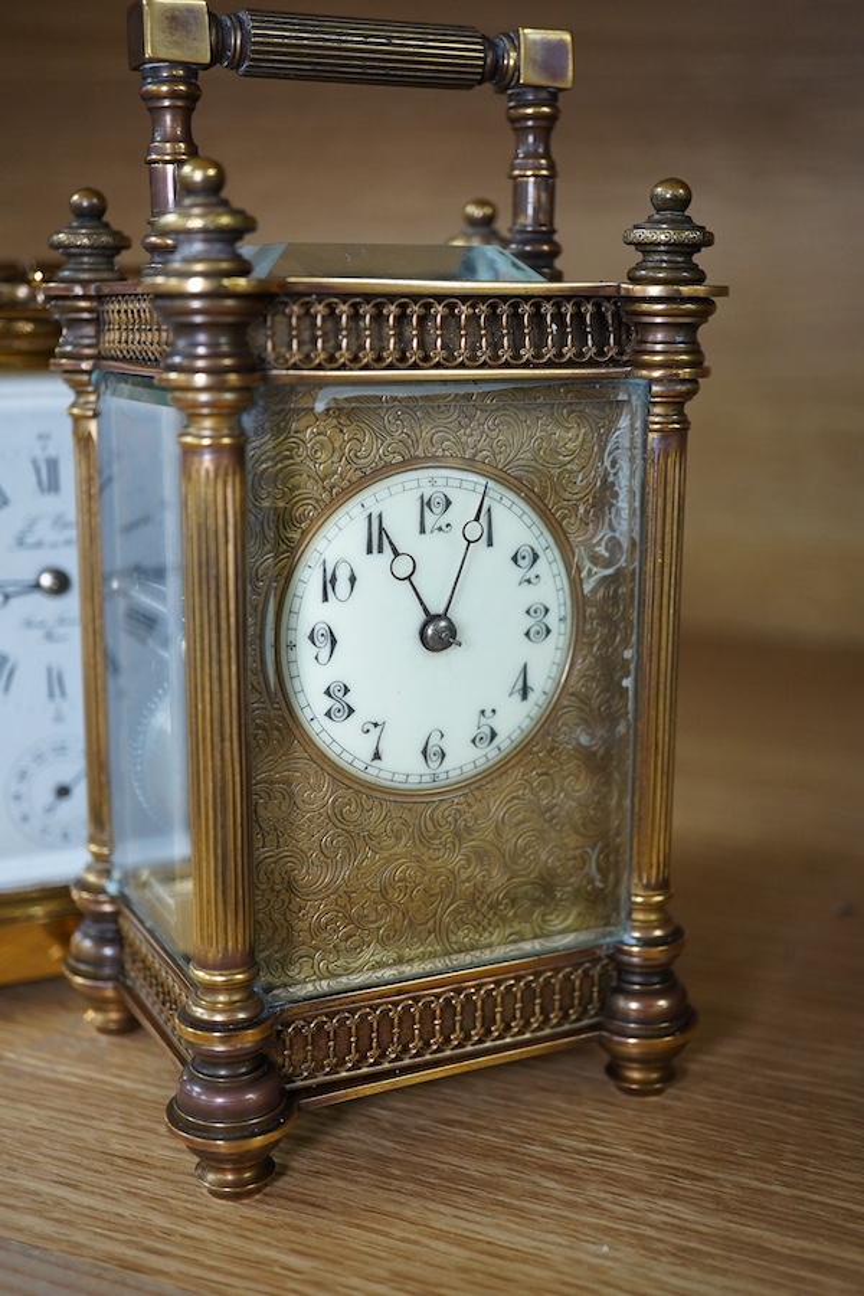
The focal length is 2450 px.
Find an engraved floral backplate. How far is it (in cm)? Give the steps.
Position in the image: (506, 818)
Edges: (419, 974), (480, 382)
Span in the image = sqrt((480 - 419)**2 + (974 - 382)**2) = 595 px
True span ~ 8.9 cm
Depth = focal length * true span / span in the image = 2450 * 8.9 / 595 = 36.6 cm
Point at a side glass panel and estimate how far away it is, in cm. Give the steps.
Position in the image: (147, 651)
Edges: (134, 379), (173, 949)
Span in the image = sqrt((173 - 134)**2 + (949 - 379)**2) = 571 px
True span ~ 8.8 cm
Depth = focal length * true span / span in the image = 2450 * 8.8 / 571 = 37.8 cm
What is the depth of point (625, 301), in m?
0.361
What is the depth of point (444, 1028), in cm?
37.3
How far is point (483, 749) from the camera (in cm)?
36.9
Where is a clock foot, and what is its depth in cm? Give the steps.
Position in the image: (647, 1013)
Edges: (640, 1093), (658, 923)
Span in the image = sqrt((658 - 640)**2 + (1093 - 923)**2) = 171 px
True span ~ 2.7 cm
Depth = focal length * true span / span in the image = 2450 * 2.7 / 171 = 38.7 cm
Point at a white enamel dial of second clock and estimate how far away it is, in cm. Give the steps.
Position in the image: (426, 625)
Edges: (363, 781), (490, 475)
Span in the image = sqrt((490 - 363)**2 + (781 - 475)**2) = 331 px
True span ~ 4.9 cm
Depth = focal length * true span / span in the image = 2450 * 4.9 / 331 = 36.3 cm
